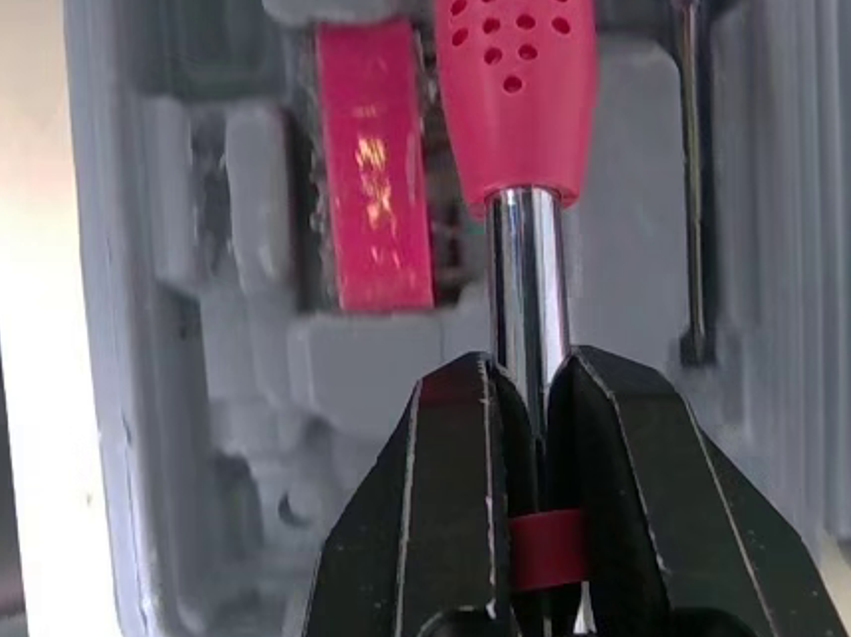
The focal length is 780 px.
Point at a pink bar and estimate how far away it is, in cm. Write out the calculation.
Position in the image: (369, 120)
Endpoints: (362, 27), (386, 309)
Size in the image = √((386 - 362)² + (309 - 27)²) = 283 px
Physical size ≈ 4.5 cm
Depth = focal length × physical size / size in the image = 780 × 4.5 / 283 = 12.4 cm
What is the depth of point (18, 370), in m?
0.145
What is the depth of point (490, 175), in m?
0.096
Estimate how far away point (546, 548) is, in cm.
7.5
